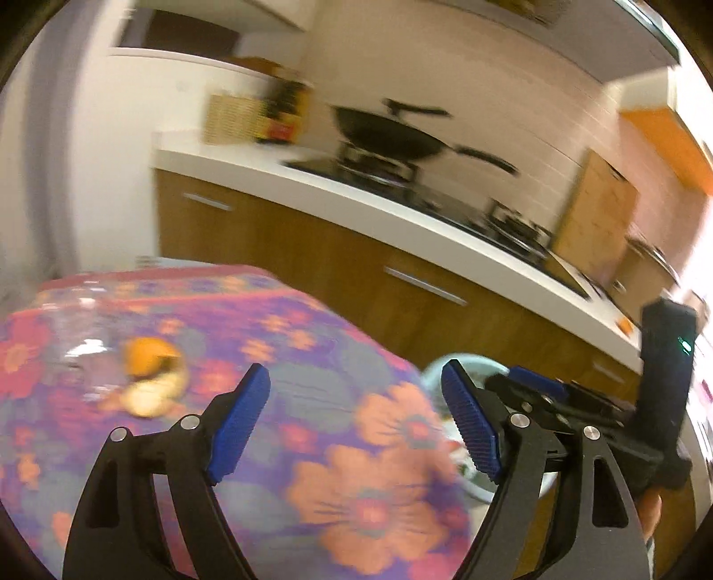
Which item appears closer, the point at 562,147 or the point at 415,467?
the point at 415,467

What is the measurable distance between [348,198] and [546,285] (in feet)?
1.196

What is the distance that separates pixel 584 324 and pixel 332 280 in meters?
0.491

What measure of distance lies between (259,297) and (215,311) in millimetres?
59

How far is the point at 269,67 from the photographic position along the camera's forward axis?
25.43 inches

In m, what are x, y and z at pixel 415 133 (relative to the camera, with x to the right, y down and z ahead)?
(0.127, -0.351, 0.513)

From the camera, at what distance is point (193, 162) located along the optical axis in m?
0.456

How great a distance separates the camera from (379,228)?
0.422 metres

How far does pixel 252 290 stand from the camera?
325 millimetres

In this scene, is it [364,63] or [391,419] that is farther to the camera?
[364,63]

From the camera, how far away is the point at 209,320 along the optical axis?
26.6cm

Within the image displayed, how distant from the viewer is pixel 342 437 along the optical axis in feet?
0.681

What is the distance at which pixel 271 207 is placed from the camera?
1.530 ft

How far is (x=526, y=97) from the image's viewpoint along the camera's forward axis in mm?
621

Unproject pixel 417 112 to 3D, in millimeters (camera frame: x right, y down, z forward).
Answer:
(149, -449, 555)

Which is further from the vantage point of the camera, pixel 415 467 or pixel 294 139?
pixel 294 139

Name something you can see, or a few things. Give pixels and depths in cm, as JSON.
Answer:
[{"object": "white kitchen counter", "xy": [401, 214], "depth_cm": 41.9}, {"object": "black wok", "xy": [392, 138], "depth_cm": 54.2}, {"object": "orange peel", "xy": [149, 384], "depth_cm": 17.1}]

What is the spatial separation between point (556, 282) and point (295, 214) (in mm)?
510
